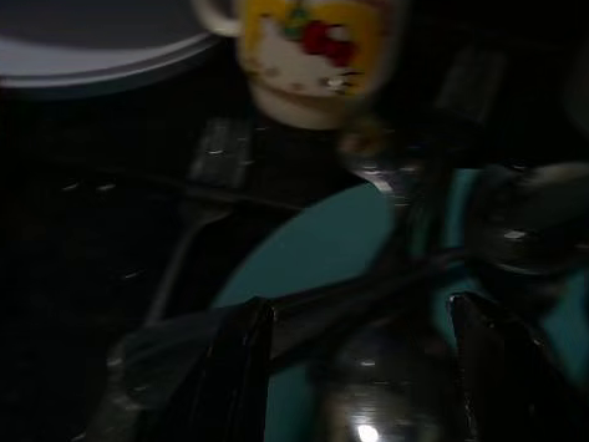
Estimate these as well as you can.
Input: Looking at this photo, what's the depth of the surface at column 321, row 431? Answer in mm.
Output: ~140 millimeters.
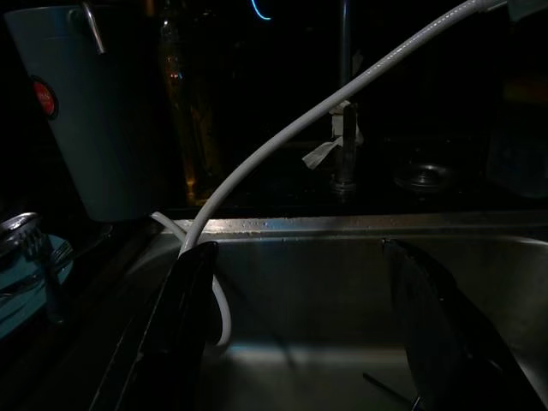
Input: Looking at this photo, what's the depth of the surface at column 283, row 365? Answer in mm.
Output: ~474 millimeters.
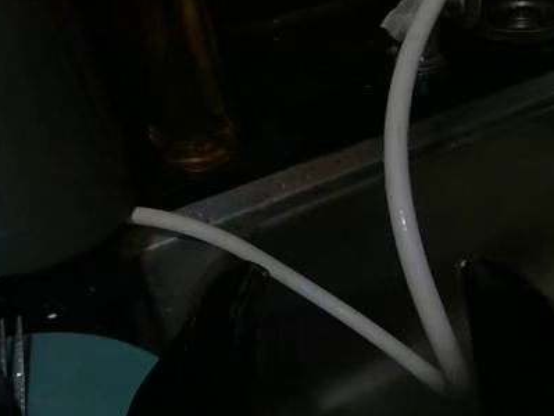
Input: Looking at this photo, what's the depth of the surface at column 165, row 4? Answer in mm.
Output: ~318 millimeters.
